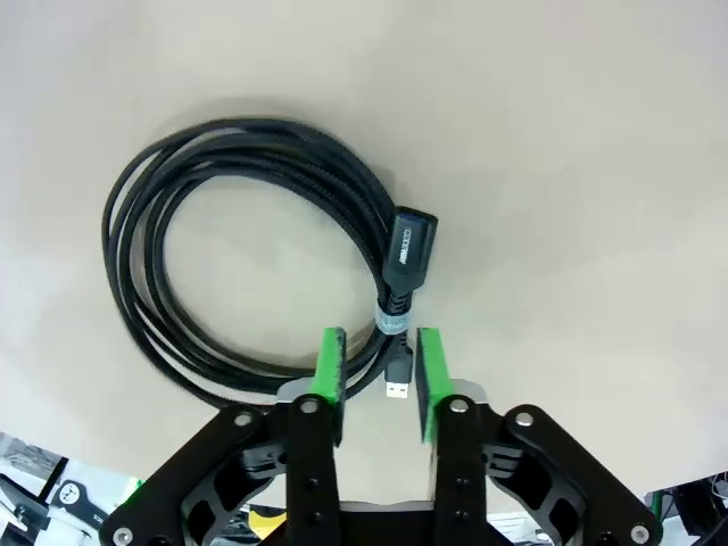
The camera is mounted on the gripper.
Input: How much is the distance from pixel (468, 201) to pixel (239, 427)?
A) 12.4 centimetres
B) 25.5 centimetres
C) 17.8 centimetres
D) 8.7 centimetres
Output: A
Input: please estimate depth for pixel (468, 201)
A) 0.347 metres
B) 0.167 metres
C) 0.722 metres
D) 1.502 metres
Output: B
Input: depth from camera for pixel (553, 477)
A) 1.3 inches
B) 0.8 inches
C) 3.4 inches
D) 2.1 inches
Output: C
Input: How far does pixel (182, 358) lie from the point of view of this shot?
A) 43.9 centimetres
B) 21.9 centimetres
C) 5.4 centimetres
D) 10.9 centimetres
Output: B
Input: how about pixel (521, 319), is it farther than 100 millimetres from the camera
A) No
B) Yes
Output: B
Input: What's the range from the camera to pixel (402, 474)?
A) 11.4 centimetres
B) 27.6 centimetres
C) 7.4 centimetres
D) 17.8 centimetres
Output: B
